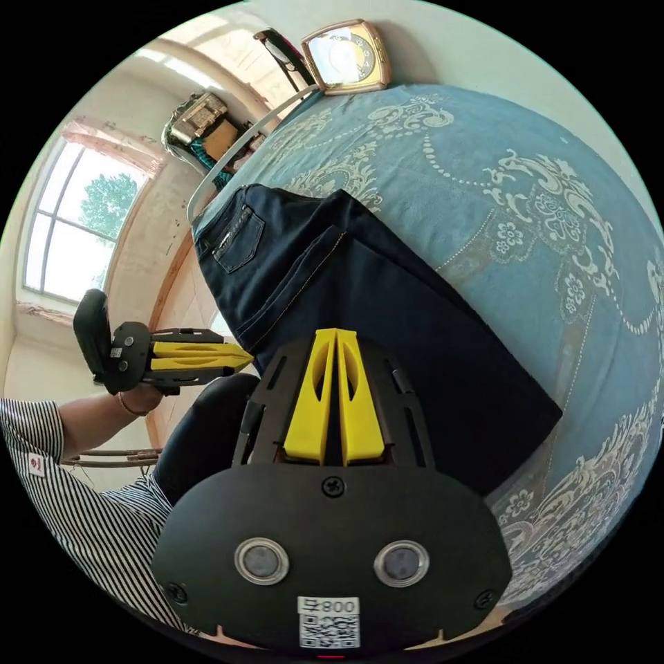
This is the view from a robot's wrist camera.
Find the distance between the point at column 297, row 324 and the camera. I'd estimate 37.1 cm.
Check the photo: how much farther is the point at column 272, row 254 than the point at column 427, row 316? About 17.3 cm further away.
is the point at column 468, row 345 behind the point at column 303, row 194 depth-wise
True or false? false
